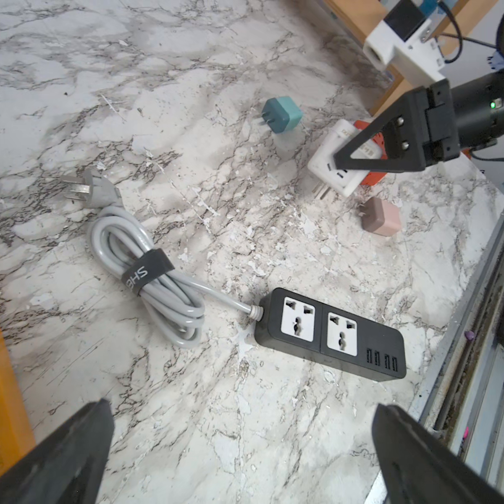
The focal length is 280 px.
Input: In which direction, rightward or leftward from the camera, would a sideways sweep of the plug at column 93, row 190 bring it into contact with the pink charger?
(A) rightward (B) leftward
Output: (A)
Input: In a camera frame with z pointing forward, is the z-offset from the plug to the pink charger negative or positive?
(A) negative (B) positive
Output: (B)
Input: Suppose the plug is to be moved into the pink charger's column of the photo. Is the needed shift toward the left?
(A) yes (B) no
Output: (B)
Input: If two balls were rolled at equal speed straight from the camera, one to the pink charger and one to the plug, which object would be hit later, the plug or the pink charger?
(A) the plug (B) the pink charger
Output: (B)
